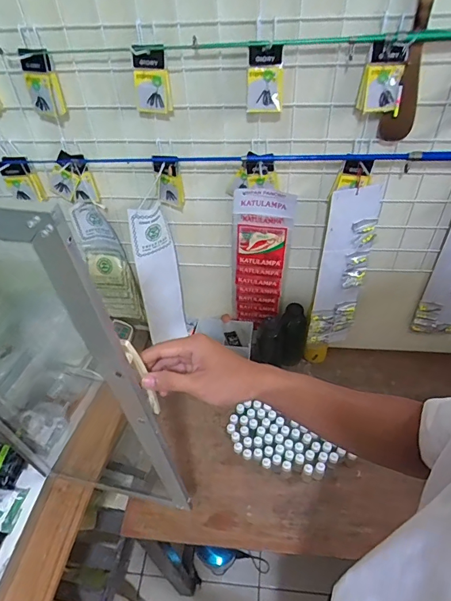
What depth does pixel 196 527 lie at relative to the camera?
82.1cm

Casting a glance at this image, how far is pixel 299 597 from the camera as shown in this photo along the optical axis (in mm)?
1305

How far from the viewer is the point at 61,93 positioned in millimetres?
675

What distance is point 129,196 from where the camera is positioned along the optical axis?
812 millimetres

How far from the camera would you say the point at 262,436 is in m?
0.90

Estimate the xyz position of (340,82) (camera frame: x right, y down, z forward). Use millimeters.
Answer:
(178, -338, 644)

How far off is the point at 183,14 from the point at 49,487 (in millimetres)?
816

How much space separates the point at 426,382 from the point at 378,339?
158 mm

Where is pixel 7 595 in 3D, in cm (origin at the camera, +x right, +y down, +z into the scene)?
(-35.4, 48.0, 67.5)

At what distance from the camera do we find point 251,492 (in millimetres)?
865

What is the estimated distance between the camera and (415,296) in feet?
2.98

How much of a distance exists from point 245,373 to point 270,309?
516 millimetres

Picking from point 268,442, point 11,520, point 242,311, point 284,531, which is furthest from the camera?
point 242,311

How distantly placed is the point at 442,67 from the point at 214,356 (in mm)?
510

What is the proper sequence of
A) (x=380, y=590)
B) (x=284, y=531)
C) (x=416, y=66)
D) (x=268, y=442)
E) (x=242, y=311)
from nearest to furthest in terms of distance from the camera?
(x=380, y=590) < (x=416, y=66) < (x=284, y=531) < (x=268, y=442) < (x=242, y=311)

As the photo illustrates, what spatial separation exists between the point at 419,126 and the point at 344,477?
67.4 cm

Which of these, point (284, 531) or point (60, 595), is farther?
point (60, 595)

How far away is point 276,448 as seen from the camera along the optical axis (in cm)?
88.2

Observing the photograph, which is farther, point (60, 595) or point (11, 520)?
point (60, 595)

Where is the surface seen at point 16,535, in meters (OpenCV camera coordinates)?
(-0.359, 0.404, 0.715)

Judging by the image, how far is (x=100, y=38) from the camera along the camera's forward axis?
61.4 cm

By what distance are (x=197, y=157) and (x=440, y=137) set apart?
15.41 inches

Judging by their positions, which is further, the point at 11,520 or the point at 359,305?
the point at 359,305
